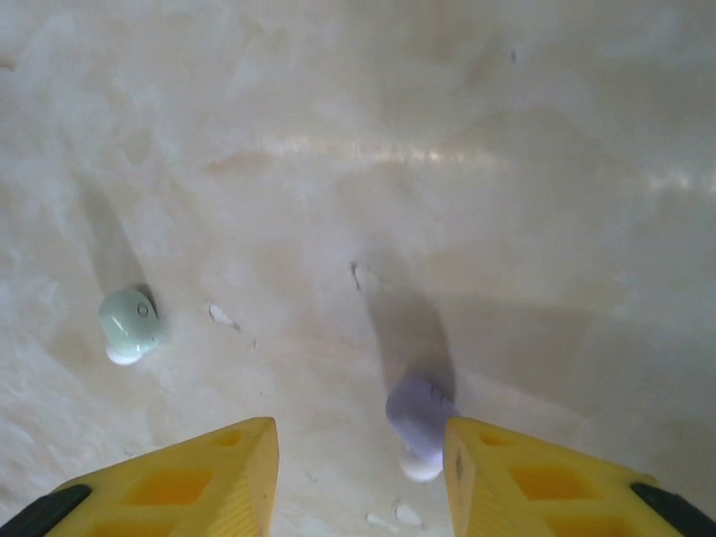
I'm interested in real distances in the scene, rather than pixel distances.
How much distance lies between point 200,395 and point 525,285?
0.362 feet

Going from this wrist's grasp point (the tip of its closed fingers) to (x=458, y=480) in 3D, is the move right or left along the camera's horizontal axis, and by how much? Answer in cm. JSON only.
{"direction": "right", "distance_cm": 1.8}

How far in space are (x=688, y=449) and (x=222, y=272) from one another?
124 mm

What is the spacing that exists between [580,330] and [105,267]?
0.146m

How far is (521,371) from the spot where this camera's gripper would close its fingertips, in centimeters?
4.1

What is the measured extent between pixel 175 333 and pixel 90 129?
70 mm

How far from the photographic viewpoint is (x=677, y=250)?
0.086 m

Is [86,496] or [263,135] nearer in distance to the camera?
[86,496]

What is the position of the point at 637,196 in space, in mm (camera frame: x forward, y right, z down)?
(86, 55, -15)

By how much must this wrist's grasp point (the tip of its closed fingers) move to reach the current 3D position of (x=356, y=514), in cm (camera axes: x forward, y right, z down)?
(4.2, -0.1, 3.9)

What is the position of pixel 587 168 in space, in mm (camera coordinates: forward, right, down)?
(88, 46, -21)

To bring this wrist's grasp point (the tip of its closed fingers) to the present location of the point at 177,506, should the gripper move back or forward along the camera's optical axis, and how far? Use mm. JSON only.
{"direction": "back", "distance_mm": 34}

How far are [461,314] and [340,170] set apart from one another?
0.046m

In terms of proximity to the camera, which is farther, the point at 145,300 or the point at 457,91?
the point at 145,300

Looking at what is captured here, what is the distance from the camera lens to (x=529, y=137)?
0.297ft

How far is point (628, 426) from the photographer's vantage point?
98 mm

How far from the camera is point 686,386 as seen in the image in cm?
9.2

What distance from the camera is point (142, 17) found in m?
0.118

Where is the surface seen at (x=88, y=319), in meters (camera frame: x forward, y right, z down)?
(0.160, -0.099, 0.017)

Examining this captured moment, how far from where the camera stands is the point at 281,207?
0.117 m

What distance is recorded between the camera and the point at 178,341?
0.146 m

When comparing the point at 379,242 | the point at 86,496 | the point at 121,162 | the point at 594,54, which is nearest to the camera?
the point at 86,496

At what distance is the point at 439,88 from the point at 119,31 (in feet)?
0.305

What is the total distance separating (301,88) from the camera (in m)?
0.107

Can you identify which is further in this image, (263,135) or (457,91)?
(263,135)

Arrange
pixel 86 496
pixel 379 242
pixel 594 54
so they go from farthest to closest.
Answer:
pixel 379 242, pixel 594 54, pixel 86 496

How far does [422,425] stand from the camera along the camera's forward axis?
10.6cm
